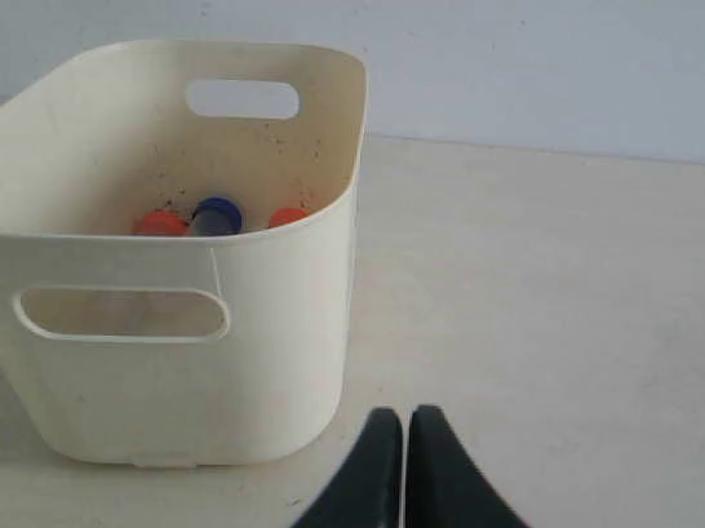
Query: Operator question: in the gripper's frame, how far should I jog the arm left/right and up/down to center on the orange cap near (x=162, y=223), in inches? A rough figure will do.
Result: Go 7 in to the left and 2 in down.
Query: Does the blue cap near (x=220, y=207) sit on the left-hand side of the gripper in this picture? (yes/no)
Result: yes
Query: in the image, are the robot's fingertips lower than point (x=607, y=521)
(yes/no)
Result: No.
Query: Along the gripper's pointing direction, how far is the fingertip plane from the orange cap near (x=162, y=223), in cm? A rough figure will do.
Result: Around 35 cm to go.
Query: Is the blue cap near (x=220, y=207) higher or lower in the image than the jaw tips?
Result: In the image, the blue cap near (x=220, y=207) appears higher than the jaw tips.
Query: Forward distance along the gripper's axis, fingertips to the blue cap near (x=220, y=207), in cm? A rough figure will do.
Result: 36 cm or so.
